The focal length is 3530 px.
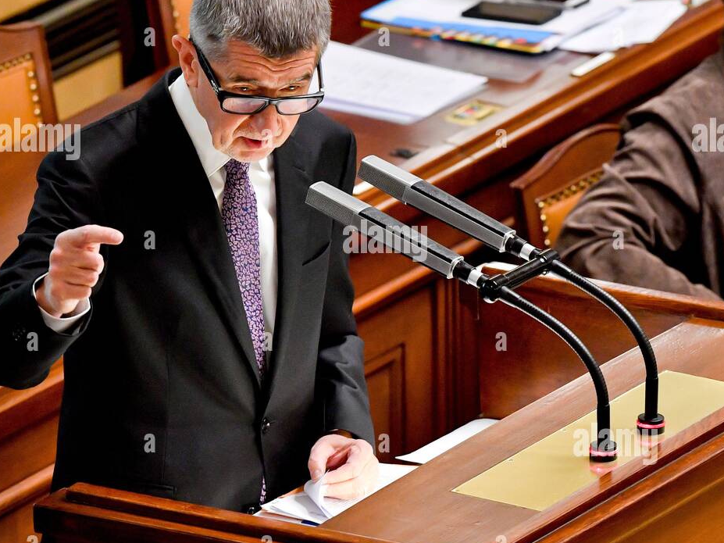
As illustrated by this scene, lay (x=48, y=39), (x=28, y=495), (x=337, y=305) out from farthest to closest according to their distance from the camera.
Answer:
(x=48, y=39), (x=28, y=495), (x=337, y=305)

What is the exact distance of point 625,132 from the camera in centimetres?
720

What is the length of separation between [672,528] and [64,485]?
83cm

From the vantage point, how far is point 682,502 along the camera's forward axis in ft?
14.4

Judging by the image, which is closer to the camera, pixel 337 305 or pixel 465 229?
pixel 465 229

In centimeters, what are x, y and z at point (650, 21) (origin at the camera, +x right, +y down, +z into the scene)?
(73, -63, 888)

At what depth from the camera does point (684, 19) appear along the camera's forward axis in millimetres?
8965

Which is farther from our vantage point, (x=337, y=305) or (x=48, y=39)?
(x=48, y=39)

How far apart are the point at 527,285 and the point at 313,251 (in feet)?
3.44

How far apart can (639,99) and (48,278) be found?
15.9 ft

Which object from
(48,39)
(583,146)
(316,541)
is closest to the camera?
(316,541)

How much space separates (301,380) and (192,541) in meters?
0.72

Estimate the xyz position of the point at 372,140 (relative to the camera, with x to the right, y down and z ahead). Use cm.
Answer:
(2, -29, 786)

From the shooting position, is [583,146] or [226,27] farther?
[583,146]

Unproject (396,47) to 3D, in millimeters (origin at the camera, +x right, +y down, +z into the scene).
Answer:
(87, -564, 8876)

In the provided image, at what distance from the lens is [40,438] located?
6113 millimetres

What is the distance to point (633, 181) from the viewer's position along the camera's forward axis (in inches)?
275

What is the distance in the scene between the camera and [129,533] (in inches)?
169

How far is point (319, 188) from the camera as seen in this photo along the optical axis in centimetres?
421

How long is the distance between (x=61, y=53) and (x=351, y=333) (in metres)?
4.96

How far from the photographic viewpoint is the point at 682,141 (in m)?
7.00

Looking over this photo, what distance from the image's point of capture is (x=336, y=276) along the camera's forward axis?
5035mm

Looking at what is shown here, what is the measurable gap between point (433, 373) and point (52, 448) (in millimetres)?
1752
